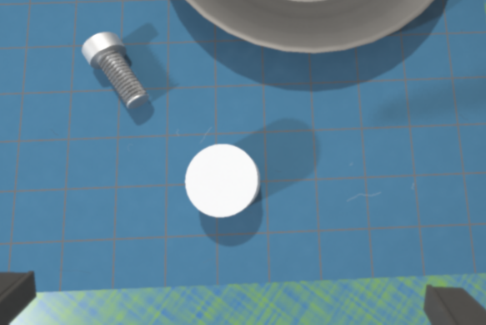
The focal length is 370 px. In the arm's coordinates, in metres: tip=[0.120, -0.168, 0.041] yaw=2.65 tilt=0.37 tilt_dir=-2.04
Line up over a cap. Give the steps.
Cap: pixel (222, 180)
Where the gripper would land: (255, 239)
Gap right in the image ≈ -0.014 m
Gap up in the image ≈ 0.026 m
Image right, in the arm's axes = (cos(yaw), sin(yaw)) = (cos(2.65), sin(2.65)) = (-0.882, 0.472)
Image up, in the arm's axes = (-sin(yaw), cos(yaw)) = (-0.472, -0.882)
Move = gap right · image right + gap up · image up = -0.014 · (-0.882, 0.472) + 0.026 · (-0.472, -0.882) = (0.000, -0.030) m
Goal = tip + move = (0.120, -0.168) + (0.000, -0.030) = (0.120, -0.198) m
Length of the move = √(0.000² + (-0.030)²) = 0.030 m
Lined up already (within 0.02 m)? 0.030 ≥ 0.02, so no
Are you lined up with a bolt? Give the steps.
Bolt: pixel (115, 67)
Where the gripper would land: (255, 239)
Gap right in the image ≈ -0.071 m
Gap up in the image ≈ 0.079 m
Image right, in the arm's axes = (cos(yaw), sin(yaw)) = (cos(2.65), sin(2.65)) = (-0.882, 0.472)
Image up, in the arm's axes = (-sin(yaw), cos(yaw)) = (-0.472, -0.882)
Move = gap right · image right + gap up · image up = -0.071 · (-0.882, 0.472) + 0.079 · (-0.472, -0.882) = (0.025, -0.103) m
Goal = tip + move = (0.120, -0.168) + (0.025, -0.103) = (0.145, -0.271) m
Length of the move = √(0.025² + (-0.103)²) = 0.106 m
Lined up (within 0.02 m)? 0.106 ≥ 0.02, so no
